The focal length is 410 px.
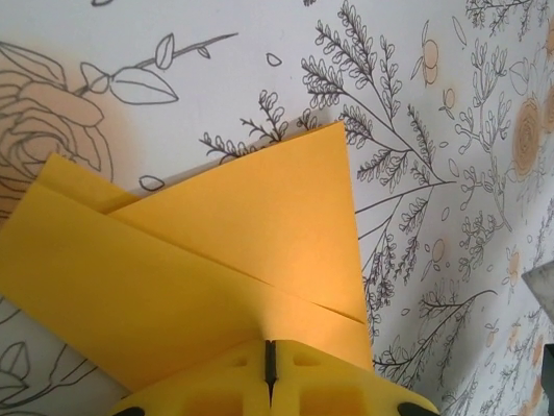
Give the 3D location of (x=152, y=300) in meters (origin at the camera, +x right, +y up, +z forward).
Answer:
(-0.022, -0.017, 0.072)

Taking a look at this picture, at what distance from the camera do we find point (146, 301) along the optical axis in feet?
0.234

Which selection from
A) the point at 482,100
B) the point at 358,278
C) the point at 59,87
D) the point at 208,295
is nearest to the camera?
the point at 59,87

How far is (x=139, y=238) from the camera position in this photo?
69 millimetres

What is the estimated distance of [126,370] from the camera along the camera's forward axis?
0.071 meters

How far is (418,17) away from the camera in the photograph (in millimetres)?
123

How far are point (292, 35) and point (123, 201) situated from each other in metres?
0.052

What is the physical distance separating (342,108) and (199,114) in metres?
0.043

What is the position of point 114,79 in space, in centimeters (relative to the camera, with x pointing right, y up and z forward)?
(-2.6, 2.1, 6.4)

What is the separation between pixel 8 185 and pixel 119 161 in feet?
0.054

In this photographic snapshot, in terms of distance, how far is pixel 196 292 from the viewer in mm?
78

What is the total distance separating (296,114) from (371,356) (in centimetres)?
7.7

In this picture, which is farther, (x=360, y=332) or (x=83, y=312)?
(x=360, y=332)

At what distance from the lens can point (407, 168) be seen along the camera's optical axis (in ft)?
0.428

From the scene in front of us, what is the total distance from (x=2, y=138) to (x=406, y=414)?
2.80 inches

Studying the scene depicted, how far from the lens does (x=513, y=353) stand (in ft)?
0.798

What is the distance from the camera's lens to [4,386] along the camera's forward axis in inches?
2.31

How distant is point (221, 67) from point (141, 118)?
0.064ft

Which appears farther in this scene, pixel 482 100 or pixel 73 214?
pixel 482 100

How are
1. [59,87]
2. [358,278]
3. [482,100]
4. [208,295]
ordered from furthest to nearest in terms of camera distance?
[482,100], [358,278], [208,295], [59,87]

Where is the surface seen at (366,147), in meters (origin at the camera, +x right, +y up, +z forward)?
(0.025, 0.017, 0.113)

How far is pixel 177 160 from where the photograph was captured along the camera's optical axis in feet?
0.242
